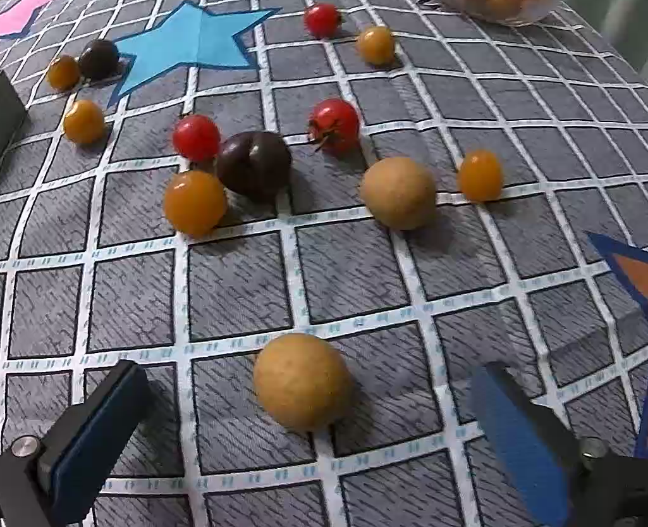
Q: Give me the range from the camera to the tan fruit at <303, 381>. Report lengths in meters.
A: 0.094 metres
Q: Given the spot at <6, 345> and the spot at <169, 3>, return the one farther from the camera.
A: the spot at <169, 3>
Q: Compare the depth of the spot at <573, 116> and the spot at <114, 297>; which is closer to the camera?
A: the spot at <114, 297>
Q: What's the distance to the spot at <133, 498> from the camera position in meters?
A: 0.092 metres
Q: Tell me how far into the scene the spot at <154, 224> sits, measured from the camera. Report lengths in meters.
A: 0.140 metres
